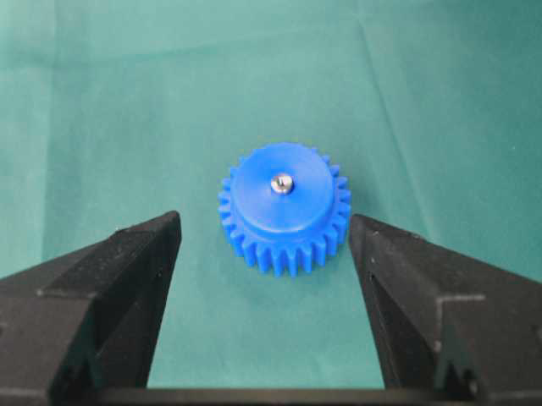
I need to know which is nearer the camera, the spot at x=100, y=157 or the shaft at pixel x=281, y=183.
(A) the shaft at pixel x=281, y=183 (B) the spot at x=100, y=157
Answer: A
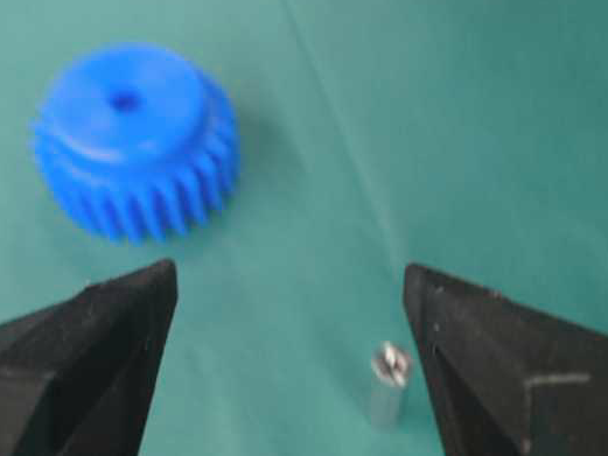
I need to know which is nearer the camera, the spot at x=169, y=138 or the short silvery metal shaft at pixel x=388, y=383.
(A) the short silvery metal shaft at pixel x=388, y=383 (B) the spot at x=169, y=138
Answer: A
